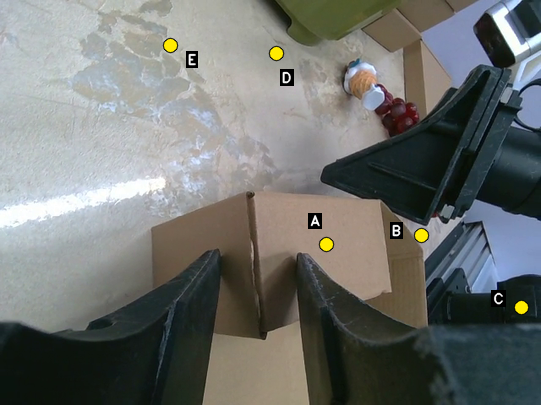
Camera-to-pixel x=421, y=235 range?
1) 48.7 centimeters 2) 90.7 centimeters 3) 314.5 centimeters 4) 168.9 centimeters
1)
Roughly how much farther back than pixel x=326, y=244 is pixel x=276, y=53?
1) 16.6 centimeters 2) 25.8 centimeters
1)
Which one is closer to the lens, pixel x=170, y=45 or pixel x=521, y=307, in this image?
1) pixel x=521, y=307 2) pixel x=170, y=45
2)
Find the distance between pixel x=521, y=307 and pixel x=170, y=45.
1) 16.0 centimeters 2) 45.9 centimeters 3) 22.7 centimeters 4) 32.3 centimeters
2)
